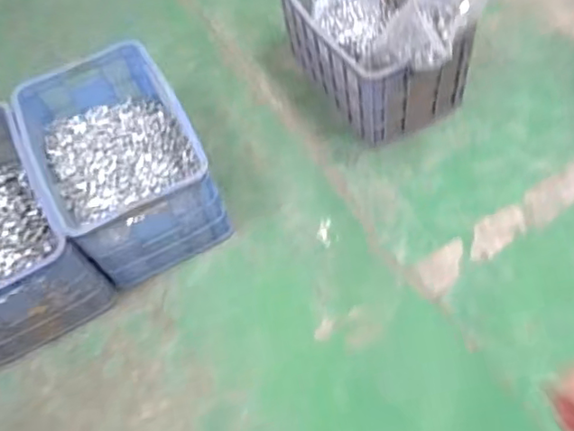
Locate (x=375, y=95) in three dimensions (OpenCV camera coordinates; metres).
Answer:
(0.232, -0.307, 1.490)

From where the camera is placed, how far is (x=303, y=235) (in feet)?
5.079

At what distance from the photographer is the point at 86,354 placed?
58.03 inches

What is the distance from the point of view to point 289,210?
158.9 cm

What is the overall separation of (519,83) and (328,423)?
115.9 cm

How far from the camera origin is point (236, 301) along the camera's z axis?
148.0 centimetres

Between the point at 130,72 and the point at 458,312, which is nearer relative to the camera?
the point at 458,312

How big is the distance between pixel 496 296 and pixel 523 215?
0.272m

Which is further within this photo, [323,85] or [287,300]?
[323,85]

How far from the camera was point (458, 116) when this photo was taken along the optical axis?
5.545 ft

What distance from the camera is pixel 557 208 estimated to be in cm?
152.7

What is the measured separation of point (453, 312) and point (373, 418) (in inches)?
12.70

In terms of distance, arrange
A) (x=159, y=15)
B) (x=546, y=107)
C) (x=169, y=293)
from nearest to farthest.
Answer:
(x=169, y=293)
(x=546, y=107)
(x=159, y=15)

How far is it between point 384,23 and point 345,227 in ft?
1.986

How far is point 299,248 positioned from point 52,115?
770 millimetres

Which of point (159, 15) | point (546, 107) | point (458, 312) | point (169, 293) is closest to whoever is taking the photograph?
point (458, 312)

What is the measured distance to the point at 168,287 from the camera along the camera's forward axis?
151.3 cm

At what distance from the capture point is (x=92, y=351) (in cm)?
147.2

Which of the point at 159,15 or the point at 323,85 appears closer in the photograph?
the point at 323,85

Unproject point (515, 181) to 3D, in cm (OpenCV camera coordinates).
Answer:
(62.0, -9.2, 151.9)

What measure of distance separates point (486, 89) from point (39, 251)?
1.326 meters

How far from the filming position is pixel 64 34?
7.115ft

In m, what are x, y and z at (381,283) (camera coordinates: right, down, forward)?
(0.243, 0.173, 1.448)
